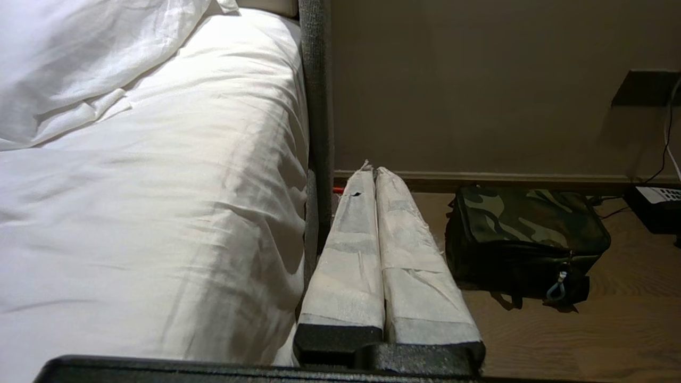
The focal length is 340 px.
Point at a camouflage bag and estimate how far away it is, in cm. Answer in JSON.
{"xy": [526, 234], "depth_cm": 75.0}
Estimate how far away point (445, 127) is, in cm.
95.6
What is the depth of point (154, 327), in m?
0.191
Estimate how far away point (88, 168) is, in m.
0.279
